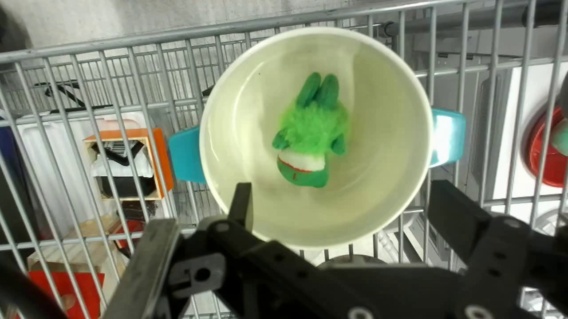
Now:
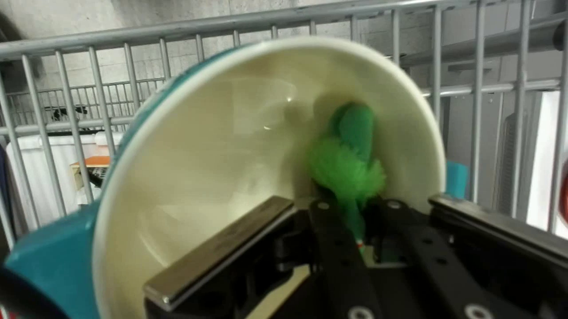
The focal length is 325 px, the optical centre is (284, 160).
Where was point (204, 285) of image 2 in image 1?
on the gripper
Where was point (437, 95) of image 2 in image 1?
[432, 75]
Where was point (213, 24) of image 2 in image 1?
[258, 24]
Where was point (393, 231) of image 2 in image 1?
on the gripper
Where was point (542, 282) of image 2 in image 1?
on the gripper
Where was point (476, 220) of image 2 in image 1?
on the gripper
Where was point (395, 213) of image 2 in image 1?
on the gripper
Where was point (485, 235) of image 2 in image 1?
on the gripper
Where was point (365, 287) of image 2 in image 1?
on the gripper
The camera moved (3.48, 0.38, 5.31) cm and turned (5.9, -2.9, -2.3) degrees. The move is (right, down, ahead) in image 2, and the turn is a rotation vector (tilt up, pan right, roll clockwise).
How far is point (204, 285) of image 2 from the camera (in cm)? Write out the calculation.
Same point in image 1: it moves with the camera, so can't triangulate
Depth: about 8.7 cm
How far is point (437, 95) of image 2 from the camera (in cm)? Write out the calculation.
Same point in image 1: (432, 75)
Lens distortion: small
Without the rotation = (432, 75) rotated by (-5.9, 2.9, 2.3) degrees = (452, 115)
Parallax in y = 115 - 95 = 20 px
Pixels from centre = 115 - 160 = -45 px
Depth = (focal length * move down - pixels from centre * move ahead) / parallax = (325 * 0.38 - (-45) * 5.31) / 20 = (123.5 - (-238.95)) / 20 = 362.45 / 20 = 18.1 cm
